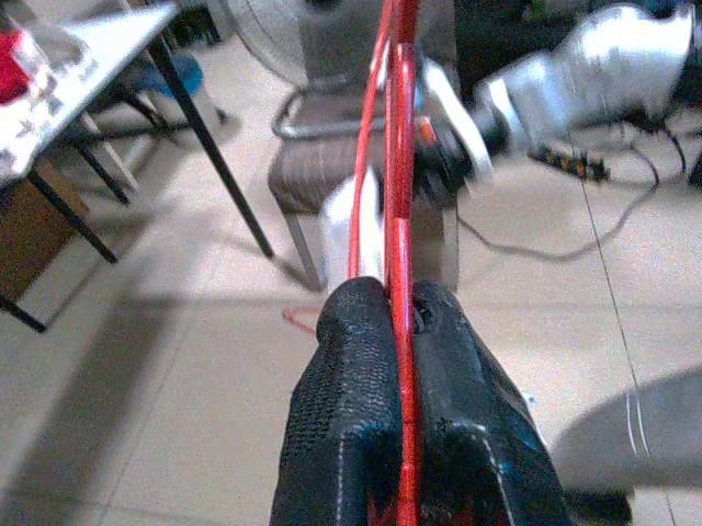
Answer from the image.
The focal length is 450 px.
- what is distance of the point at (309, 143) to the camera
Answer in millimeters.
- About 1011 mm
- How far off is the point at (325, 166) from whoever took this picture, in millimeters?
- About 965 mm
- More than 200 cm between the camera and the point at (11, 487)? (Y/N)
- N
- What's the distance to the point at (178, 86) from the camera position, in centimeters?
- About 97.0 cm
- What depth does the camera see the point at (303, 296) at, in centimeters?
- About 123.3 cm
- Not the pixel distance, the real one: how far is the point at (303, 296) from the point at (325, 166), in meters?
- About 0.412 m
